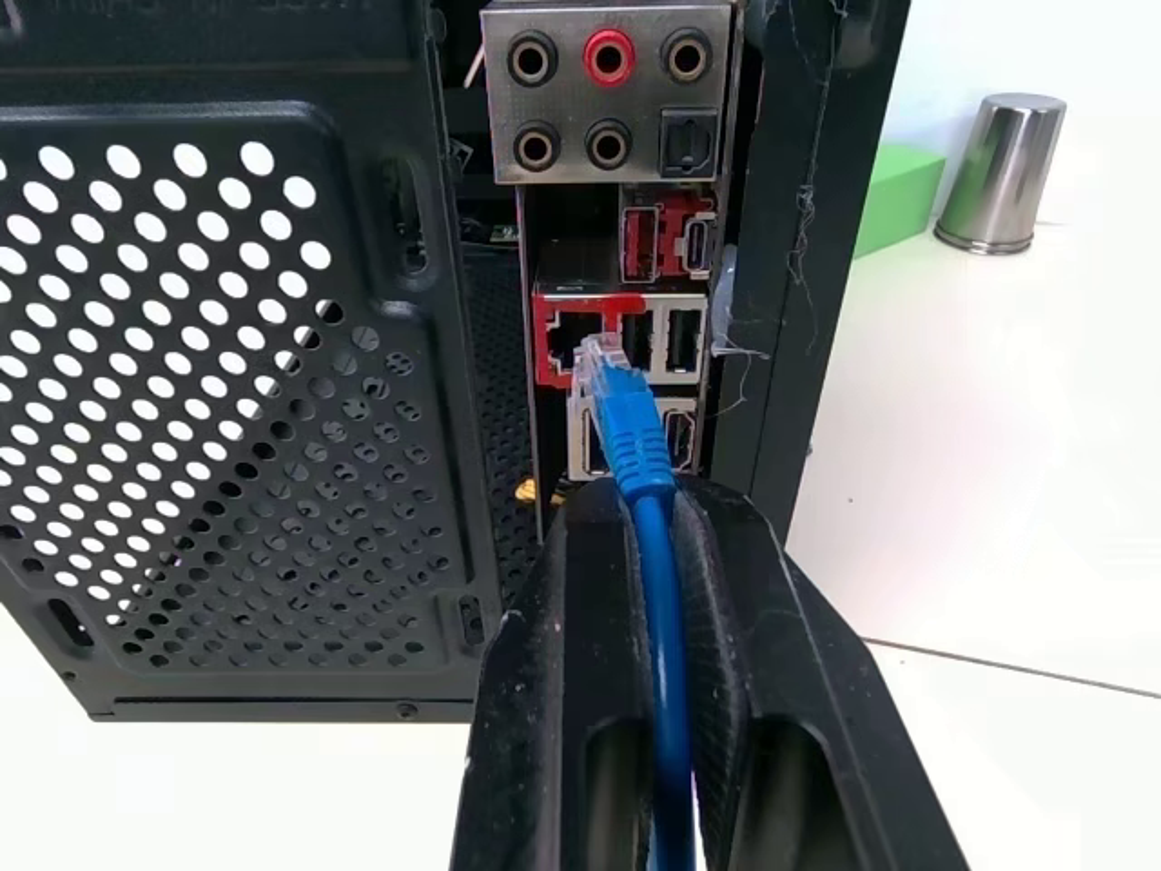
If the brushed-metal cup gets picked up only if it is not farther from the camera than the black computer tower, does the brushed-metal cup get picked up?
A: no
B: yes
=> A
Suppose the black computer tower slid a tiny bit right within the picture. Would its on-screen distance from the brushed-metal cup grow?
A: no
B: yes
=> A
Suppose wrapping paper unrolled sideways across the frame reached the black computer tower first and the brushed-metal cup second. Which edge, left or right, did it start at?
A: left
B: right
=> A
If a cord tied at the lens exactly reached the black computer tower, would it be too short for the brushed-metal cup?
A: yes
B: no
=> A
